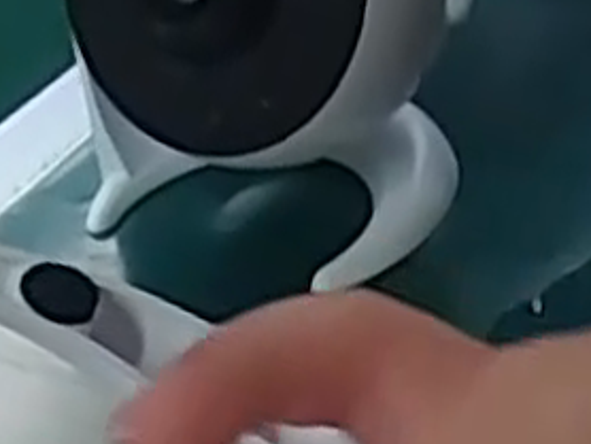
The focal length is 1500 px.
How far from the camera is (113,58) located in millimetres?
445

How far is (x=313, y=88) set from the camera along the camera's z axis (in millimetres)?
417

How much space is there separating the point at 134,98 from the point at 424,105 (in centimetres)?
10.9

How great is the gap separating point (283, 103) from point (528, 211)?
0.288ft

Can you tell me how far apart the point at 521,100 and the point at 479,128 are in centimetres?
2.8

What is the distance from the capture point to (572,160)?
0.477 meters

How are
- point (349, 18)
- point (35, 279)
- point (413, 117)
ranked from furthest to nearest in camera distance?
point (413, 117) → point (349, 18) → point (35, 279)

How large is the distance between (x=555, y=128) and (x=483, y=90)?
35mm

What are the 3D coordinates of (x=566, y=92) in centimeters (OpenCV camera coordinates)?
(9.5, -4.5, 52.1)

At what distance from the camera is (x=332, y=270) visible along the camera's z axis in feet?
1.434

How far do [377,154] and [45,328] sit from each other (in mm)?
284

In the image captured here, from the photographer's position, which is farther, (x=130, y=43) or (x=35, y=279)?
(x=130, y=43)

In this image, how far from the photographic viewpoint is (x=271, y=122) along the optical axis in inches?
16.77

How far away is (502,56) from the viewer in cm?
55.4

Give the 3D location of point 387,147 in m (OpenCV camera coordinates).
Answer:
(0.030, -0.024, 0.478)

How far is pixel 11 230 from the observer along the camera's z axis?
1.644ft

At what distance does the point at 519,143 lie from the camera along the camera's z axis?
494 mm

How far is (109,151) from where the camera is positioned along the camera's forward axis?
1.628 feet

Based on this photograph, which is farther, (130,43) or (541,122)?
(541,122)

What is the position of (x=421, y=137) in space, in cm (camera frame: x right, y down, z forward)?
(4.1, -2.8, 48.5)

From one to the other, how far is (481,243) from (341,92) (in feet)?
0.210

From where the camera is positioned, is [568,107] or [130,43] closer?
[130,43]

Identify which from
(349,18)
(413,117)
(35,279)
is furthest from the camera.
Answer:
(413,117)
